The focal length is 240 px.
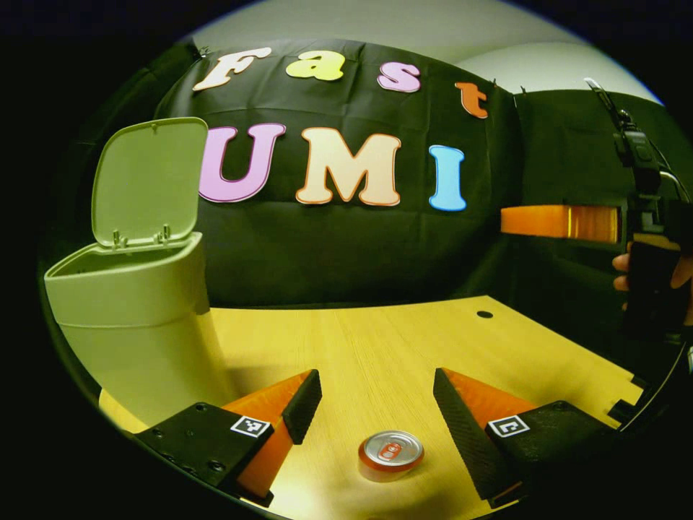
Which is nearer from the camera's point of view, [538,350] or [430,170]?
[538,350]

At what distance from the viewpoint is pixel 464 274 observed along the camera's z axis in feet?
2.657

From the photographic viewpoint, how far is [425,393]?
1.008 feet

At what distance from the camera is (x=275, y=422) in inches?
2.90

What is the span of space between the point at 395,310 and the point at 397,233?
0.957ft

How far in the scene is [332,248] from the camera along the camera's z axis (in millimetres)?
732

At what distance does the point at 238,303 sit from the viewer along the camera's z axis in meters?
0.725

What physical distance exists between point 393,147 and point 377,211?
262 millimetres

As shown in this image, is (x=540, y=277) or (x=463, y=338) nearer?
(x=463, y=338)

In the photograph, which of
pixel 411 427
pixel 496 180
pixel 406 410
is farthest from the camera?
pixel 496 180

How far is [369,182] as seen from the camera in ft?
2.271

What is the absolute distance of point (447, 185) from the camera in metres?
0.714

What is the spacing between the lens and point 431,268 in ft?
2.598

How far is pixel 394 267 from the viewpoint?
0.778 metres

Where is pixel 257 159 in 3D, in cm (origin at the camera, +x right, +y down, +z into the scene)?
(-29.1, -35.2, 61.4)

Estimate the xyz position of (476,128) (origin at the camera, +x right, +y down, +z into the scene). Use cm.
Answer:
(50.3, -62.3, 67.0)

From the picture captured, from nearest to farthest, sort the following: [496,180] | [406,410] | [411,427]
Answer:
[411,427] → [406,410] → [496,180]

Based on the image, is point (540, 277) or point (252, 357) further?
point (540, 277)

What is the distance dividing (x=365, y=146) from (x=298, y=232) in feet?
1.264

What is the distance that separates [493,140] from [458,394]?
3.270ft

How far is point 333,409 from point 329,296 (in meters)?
0.509

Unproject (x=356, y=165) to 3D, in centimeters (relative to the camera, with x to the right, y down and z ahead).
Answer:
(2.2, -34.0, 67.1)

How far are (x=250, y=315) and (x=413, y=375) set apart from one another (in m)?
0.455
